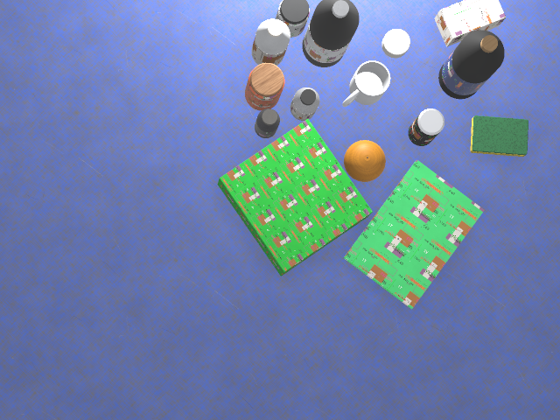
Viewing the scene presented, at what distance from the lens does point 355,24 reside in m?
3.29

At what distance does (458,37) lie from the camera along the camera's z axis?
11.429 ft

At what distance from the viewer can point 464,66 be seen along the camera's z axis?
10.863ft

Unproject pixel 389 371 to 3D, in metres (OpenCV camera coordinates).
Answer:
(0.218, 0.321, 3.450)

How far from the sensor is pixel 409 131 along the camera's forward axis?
350.2cm

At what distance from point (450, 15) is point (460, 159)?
0.29m

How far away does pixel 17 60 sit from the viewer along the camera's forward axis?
136.86 inches

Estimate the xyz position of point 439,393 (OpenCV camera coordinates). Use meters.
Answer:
(0.318, 0.365, 3.452)

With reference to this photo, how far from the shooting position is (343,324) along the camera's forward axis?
11.338ft

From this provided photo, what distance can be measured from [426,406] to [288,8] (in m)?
0.83

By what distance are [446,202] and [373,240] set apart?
16.8 centimetres

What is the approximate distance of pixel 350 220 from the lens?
3.40 meters

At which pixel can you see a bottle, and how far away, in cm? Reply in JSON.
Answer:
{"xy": [267, 123], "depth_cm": 338.4}

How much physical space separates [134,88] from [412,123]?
563 millimetres

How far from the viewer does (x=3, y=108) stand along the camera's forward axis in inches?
136.25

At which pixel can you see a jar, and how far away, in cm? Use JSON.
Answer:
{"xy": [264, 87], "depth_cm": 336.0}
